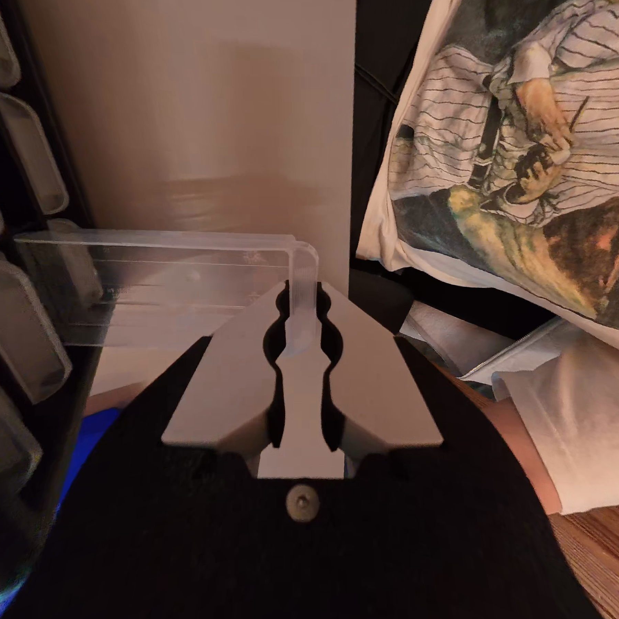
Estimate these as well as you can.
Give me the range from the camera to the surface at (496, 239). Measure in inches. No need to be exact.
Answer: The surface at (496, 239) sits about 12 in away.
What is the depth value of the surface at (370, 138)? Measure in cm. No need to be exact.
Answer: Its depth is about 33 cm.
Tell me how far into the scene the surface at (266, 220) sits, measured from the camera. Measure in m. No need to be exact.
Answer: Somewhere near 0.27 m.
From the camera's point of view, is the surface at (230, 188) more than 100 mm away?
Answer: Yes.
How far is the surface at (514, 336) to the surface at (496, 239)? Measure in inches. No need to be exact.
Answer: About 10 in, straight-line.
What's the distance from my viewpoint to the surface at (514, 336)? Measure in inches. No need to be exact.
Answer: About 18 in from the camera.
